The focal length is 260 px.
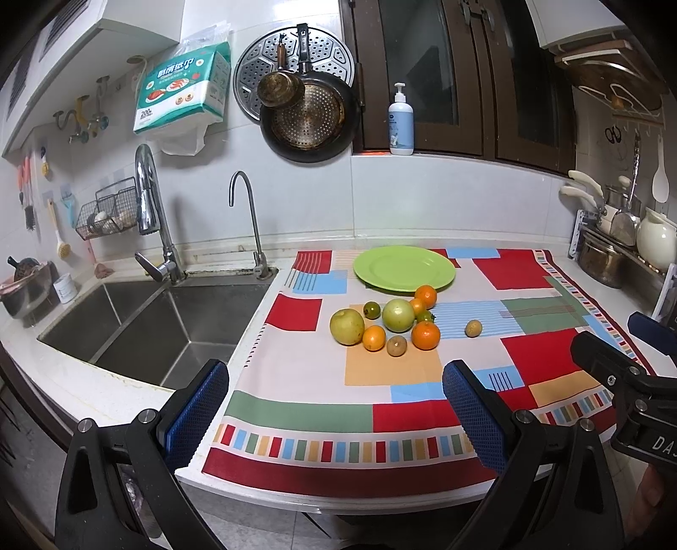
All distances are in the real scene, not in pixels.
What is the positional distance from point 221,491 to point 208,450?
0.05 m

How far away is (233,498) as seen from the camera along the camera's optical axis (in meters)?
0.18

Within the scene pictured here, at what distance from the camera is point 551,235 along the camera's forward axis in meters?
0.59

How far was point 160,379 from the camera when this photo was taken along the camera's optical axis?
54.8 centimetres

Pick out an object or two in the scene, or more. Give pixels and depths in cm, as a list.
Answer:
- large yellow-green fruit [347,327]: 34.8 cm
- brown fruit [397,346]: 33.1 cm
- pale green fruit [398,315]: 36.3 cm
- patterned cloth [296,372]: 32.4 cm

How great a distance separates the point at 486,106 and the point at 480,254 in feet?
1.41

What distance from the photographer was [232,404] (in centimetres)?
26.6

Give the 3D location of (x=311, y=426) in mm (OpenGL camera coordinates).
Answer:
(-26, -150, -253)

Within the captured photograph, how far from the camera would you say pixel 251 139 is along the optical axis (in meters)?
0.54

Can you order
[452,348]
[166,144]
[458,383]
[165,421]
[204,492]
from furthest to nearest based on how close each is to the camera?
[166,144] > [452,348] > [204,492] > [458,383] > [165,421]

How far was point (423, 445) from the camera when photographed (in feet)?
0.72

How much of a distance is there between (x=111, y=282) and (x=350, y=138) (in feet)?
3.01

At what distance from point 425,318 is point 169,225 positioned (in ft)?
2.44

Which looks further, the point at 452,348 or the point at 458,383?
the point at 452,348

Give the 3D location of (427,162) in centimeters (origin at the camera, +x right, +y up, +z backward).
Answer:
(22.0, 29.9, -54.5)

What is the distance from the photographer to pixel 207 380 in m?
0.09

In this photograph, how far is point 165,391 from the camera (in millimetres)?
289
